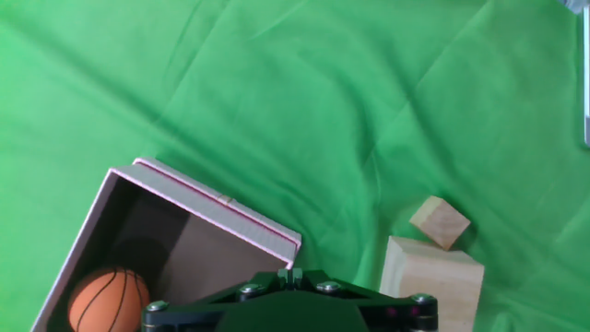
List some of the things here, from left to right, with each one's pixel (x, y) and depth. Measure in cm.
- orange basketball: [112, 300], 31.4 cm
- gray storage box: [189, 241], 36.7 cm
- wooden block: [411, 266], 31.6 cm
- wooden block: [436, 219], 34.5 cm

